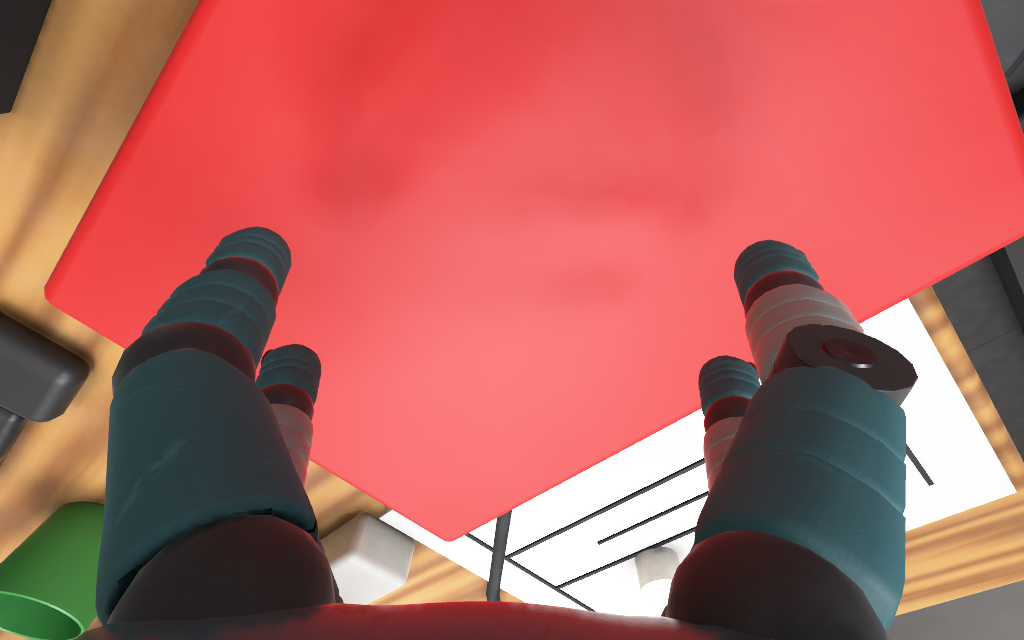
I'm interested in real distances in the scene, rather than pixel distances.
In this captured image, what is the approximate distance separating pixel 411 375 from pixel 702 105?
0.541ft

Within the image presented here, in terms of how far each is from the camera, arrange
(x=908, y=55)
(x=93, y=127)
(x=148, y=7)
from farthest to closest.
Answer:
(x=93, y=127) → (x=148, y=7) → (x=908, y=55)

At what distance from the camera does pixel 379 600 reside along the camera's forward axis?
545 mm

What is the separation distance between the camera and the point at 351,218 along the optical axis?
0.175 meters

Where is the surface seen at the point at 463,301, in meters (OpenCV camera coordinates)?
(-0.021, -0.008, 0.193)

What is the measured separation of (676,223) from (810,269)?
0.245ft

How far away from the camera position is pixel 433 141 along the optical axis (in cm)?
15.8

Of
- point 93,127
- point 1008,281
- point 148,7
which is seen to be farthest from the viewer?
point 1008,281

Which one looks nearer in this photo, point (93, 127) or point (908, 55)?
point (908, 55)

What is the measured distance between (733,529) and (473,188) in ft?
0.472

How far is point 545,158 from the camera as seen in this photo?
16.0cm

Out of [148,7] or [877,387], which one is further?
[148,7]

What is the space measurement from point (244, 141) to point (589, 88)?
124mm

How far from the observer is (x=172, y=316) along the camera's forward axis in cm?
7.6

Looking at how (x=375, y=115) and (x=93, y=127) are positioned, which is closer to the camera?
(x=375, y=115)

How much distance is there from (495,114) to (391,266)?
7.3 centimetres

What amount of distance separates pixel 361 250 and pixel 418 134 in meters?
0.053

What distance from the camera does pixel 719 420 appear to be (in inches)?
4.55

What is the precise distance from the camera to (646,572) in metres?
0.433

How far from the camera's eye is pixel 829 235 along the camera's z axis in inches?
6.74

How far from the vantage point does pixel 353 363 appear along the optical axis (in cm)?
21.5

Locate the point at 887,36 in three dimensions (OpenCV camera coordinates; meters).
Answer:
(0.115, -0.087, 0.136)

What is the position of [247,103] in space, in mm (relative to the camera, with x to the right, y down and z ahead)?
(-91, -75, 154)
